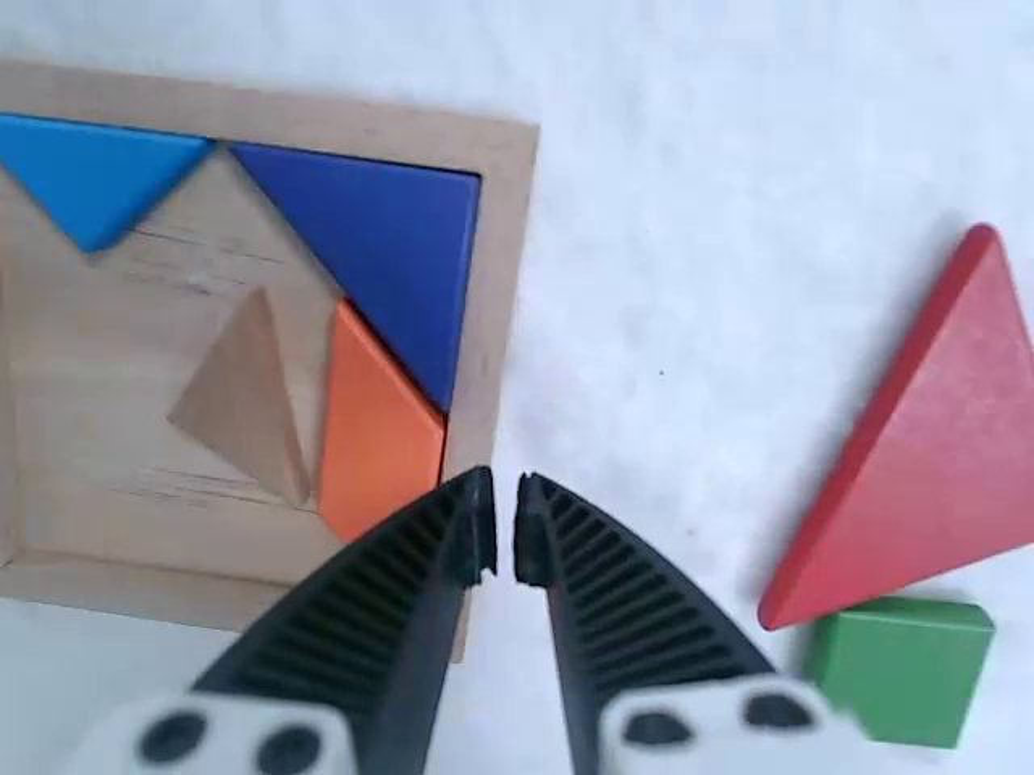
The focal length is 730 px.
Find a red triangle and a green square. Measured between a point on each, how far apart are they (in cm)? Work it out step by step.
Red triangle: pixel (929, 454), depth ≈ 14.7 cm
Green square: pixel (903, 666), depth ≈ 16.3 cm
Gap across the image ≈ 4.9 cm
Depth gap = 16.3 − 14.7 = 1.6 cm
Distance = √(gap across the image² + depth gap²) = √(4.9² + 1.6²) = 5.2 cm
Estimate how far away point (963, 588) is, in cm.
16.8
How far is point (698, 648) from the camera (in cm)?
8.5
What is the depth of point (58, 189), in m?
0.137
